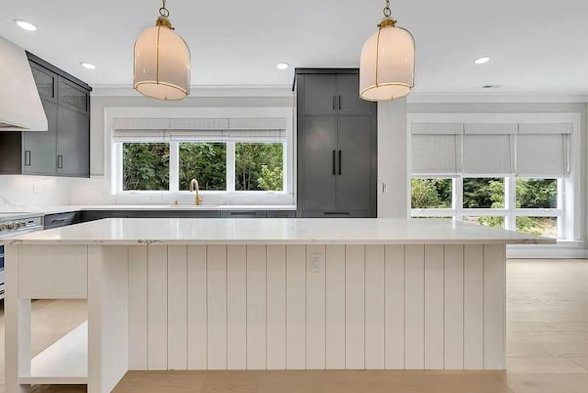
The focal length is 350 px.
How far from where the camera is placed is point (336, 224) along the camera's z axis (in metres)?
2.24

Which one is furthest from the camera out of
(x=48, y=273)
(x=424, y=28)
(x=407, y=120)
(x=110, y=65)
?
(x=407, y=120)

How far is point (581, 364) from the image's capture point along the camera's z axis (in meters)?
2.22

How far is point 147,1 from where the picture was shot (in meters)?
2.59

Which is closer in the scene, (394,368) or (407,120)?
(394,368)

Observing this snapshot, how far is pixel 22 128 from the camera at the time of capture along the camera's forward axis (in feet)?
11.0

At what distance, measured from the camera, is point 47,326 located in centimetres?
278

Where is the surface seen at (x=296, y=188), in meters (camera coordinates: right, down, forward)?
(0.03, -0.10, 4.12)

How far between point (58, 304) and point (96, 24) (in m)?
2.54

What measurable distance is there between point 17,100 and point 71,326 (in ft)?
6.92

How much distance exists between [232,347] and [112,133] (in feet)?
12.6

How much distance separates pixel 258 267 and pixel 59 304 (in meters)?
2.43

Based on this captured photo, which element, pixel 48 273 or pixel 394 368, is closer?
pixel 48 273

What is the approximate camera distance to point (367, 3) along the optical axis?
2642mm

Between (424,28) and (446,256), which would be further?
(424,28)

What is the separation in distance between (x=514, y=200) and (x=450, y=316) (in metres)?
4.13

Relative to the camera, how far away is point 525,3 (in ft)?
8.76

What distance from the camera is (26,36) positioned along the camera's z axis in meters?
3.18

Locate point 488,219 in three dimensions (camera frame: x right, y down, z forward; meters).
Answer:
(2.96, 0.35, 5.42)

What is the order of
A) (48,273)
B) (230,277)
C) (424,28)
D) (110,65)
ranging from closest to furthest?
(48,273) < (230,277) < (424,28) < (110,65)

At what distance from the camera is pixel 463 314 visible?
2056 mm

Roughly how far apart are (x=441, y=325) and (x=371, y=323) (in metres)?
0.40

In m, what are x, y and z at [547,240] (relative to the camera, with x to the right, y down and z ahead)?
(1.17, 0.20, 1.65)
